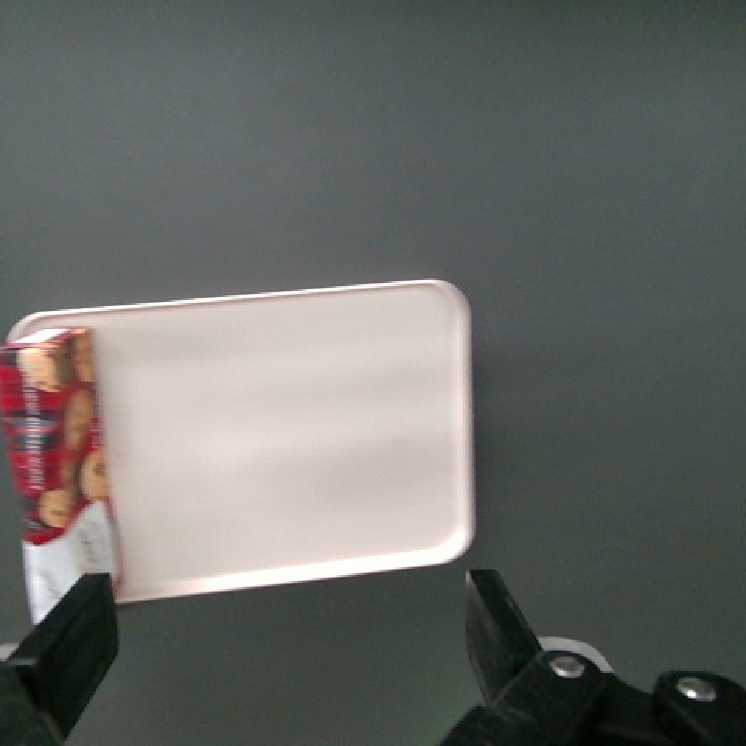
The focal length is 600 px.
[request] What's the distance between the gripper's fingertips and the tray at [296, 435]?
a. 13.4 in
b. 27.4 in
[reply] a
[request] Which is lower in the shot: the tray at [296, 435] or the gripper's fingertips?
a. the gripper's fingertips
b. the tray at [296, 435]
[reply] a
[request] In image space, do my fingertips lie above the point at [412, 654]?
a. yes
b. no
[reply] a
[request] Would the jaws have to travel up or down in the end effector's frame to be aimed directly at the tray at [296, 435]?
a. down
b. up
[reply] a
